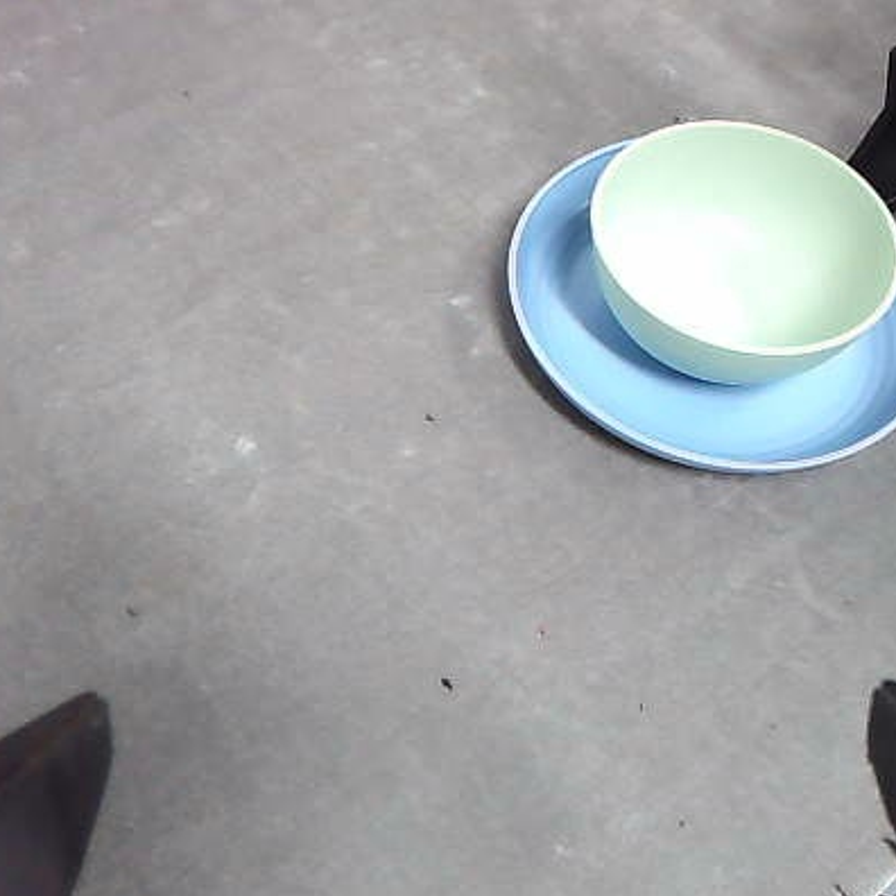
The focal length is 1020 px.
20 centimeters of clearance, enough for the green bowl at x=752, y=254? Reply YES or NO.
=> YES.
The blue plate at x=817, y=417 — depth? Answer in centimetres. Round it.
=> 46 centimeters.
